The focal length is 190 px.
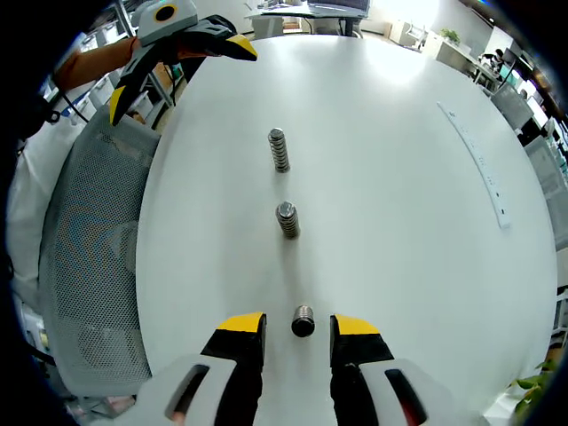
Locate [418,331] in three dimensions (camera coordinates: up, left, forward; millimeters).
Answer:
(-111, -133, 144)

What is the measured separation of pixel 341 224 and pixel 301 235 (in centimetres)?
4.1

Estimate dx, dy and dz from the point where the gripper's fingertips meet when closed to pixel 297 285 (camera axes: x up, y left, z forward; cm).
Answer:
(0.7, -0.1, 4.3)

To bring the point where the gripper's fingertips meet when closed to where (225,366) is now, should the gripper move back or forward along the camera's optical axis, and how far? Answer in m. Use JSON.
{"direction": "back", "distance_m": 0.069}

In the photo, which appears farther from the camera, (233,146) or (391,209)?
(233,146)

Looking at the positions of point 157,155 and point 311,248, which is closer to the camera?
point 311,248

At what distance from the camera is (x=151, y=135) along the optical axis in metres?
0.243

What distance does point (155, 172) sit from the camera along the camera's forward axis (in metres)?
0.221

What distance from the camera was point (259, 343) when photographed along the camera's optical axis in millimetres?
81

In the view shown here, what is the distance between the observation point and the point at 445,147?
211 mm

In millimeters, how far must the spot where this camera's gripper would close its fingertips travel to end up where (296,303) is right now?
39

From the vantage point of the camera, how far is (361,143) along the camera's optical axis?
0.213m

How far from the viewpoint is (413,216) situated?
0.181m

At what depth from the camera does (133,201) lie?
22.1 cm

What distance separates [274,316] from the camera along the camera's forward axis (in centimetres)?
16.0

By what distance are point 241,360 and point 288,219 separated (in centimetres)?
9.6

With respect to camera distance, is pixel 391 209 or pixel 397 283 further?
pixel 391 209

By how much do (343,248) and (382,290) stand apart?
2.26 inches

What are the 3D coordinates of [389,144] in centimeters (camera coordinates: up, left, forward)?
(11.0, -12.9, 21.2)

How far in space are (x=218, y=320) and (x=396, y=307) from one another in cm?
17.7

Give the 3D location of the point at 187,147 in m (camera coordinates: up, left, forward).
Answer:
(0.116, 0.155, 0.229)

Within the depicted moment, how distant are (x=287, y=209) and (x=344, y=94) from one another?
254 millimetres

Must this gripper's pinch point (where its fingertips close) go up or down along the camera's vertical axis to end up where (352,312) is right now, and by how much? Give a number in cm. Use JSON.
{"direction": "down", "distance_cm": 1.9}

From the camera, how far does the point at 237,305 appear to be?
0.540 feet

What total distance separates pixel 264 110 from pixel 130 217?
266 millimetres
